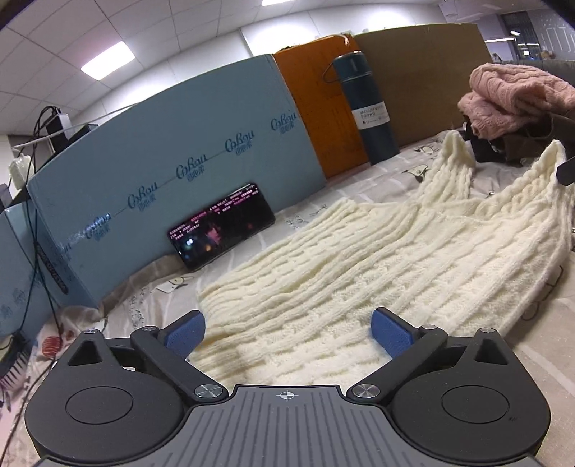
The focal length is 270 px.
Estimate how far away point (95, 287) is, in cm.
35.0
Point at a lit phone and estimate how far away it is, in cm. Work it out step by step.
Position in the image: (222, 226)
Edges: (177, 253), (265, 200)
Size in pixels = sqrt((265 - 177)^2 + (253 - 200)^2) = 103 px
Actual size: about 16.4 cm
Distance = focal length * actual size / size in pixels = 270 * 16.4 / 103 = 43.0 cm
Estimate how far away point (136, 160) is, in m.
0.343
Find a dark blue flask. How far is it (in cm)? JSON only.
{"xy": [370, 111], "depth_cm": 43.1}
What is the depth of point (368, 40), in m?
0.442
